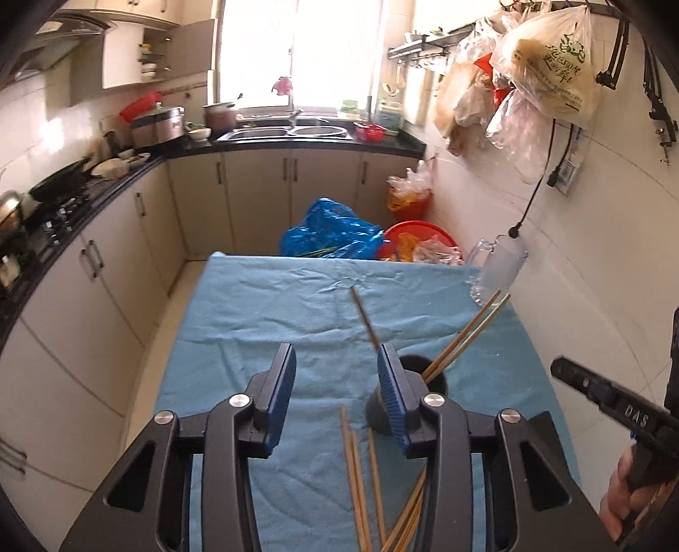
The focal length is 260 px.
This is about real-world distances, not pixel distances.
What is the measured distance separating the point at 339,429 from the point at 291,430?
2.54 inches

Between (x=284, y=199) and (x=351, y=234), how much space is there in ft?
2.539

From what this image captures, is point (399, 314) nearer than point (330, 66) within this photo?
Yes

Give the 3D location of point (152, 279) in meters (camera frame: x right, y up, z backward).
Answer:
(-0.978, 0.021, -1.127)

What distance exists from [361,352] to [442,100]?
1.011 m

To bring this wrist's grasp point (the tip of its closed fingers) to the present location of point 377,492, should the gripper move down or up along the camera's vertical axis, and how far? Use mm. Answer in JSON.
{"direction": "down", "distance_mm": 225}

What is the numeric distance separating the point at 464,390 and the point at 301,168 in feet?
4.124

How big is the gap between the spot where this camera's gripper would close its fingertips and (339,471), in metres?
0.246

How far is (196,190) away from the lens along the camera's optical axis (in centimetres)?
127.1

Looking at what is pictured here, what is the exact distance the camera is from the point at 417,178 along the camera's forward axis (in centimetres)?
109.9

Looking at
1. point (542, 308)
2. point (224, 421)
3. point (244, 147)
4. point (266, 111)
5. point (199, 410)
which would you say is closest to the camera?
point (224, 421)

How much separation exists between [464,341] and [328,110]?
1.836 meters

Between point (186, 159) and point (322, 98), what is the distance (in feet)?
3.335

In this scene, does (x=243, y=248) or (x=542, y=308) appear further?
(x=243, y=248)

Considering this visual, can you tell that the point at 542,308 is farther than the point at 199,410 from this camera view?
Yes

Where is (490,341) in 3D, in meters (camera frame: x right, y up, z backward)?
(0.304, -0.115, -0.447)

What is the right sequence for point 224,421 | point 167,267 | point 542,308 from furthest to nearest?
point 167,267
point 542,308
point 224,421

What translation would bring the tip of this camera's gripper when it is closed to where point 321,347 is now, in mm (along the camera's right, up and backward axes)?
(-25, -69, -280)

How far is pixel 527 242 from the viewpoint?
59.7cm

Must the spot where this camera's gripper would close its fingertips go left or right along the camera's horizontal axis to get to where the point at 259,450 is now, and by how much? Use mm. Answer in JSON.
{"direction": "left", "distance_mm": 23}

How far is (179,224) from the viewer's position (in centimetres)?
140.5

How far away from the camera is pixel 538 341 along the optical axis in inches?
21.53

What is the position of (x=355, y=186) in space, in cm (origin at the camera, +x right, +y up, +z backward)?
(9.9, 53.3, -136.6)

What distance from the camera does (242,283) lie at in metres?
0.495

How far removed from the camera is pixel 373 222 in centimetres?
152.9

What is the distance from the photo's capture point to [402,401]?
7.9cm

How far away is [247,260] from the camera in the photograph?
55.0 cm
